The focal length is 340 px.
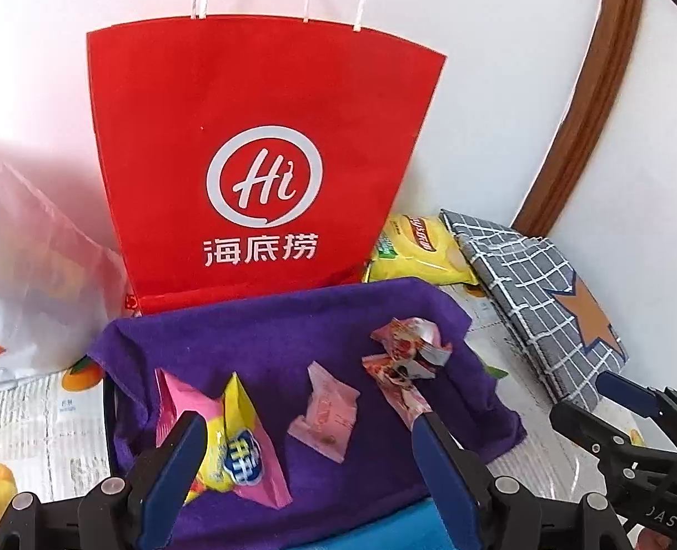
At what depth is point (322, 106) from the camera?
0.207 m

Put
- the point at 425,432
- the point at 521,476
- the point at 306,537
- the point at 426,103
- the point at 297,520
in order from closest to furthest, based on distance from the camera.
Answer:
the point at 425,432
the point at 306,537
the point at 297,520
the point at 426,103
the point at 521,476

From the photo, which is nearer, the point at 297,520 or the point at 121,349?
the point at 297,520

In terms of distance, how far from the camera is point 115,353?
23.2 centimetres

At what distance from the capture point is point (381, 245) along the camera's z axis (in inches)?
15.19

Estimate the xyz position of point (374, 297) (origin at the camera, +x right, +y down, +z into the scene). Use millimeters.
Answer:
(38, 23, 361)

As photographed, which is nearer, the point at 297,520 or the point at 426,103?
the point at 297,520

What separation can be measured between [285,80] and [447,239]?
333 mm

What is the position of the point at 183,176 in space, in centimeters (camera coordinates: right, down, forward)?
(-10.1, -6.9, 20.6)

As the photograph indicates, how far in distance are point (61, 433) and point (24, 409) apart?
0.054 meters

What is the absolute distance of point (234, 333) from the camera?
1.000ft

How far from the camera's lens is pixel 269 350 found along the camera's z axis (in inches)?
12.07

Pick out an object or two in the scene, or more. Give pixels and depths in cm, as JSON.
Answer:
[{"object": "long sachet", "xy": [398, 390], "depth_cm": 28.5}]

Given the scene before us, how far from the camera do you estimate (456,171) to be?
0.487 meters

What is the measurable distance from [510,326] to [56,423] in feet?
1.707

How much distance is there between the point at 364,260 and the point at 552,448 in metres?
0.301

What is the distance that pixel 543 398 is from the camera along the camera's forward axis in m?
0.345

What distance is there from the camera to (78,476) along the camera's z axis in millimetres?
174
